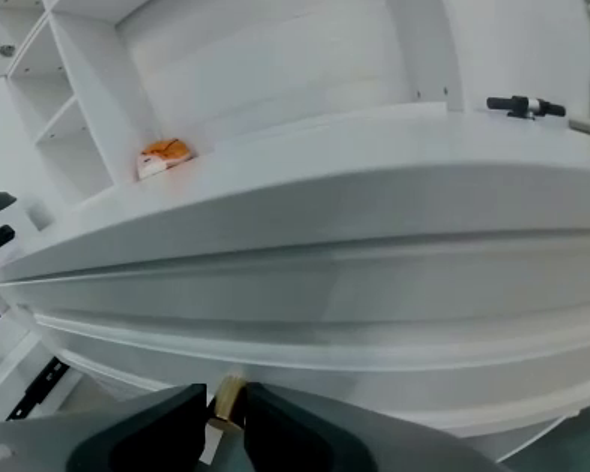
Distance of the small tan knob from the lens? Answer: 83 millimetres.
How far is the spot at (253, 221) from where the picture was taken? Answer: 63 millimetres.
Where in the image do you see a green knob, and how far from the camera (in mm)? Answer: Can't see any green knob.
